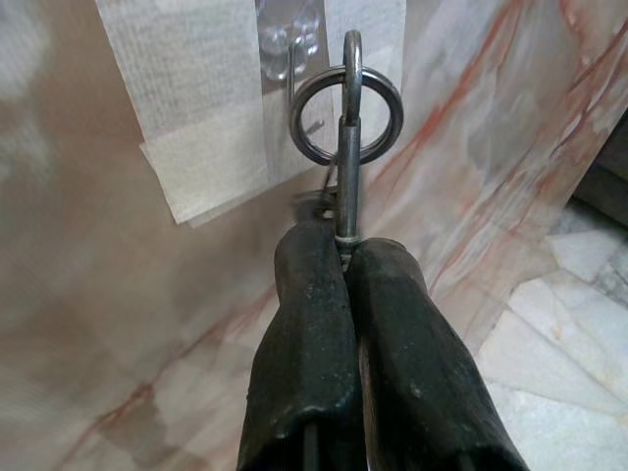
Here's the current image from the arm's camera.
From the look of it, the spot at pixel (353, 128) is 101 millimeters from the camera.
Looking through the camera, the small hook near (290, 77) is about 115 millimeters away.
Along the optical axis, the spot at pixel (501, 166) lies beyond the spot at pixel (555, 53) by 59 millimeters.
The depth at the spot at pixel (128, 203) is 107 millimeters.
